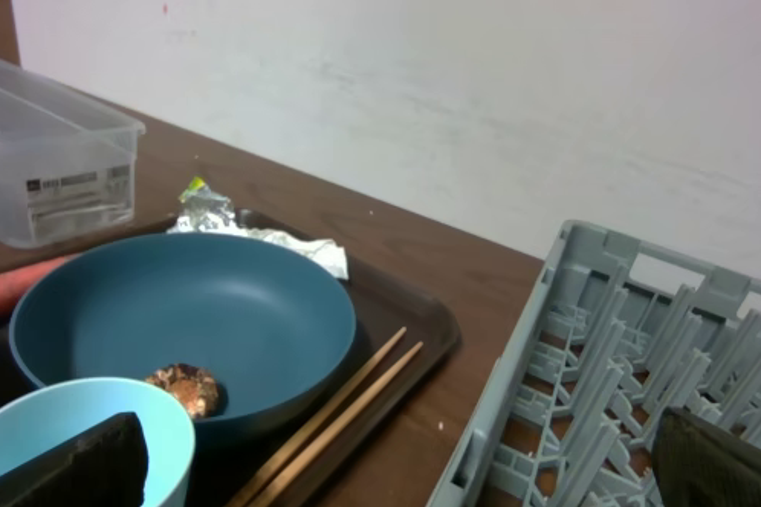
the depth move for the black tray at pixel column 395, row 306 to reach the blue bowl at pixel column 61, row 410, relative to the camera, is closer
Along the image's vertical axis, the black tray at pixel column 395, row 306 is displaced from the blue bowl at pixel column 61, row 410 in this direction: up.
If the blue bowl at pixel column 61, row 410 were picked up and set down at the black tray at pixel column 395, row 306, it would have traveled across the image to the right.
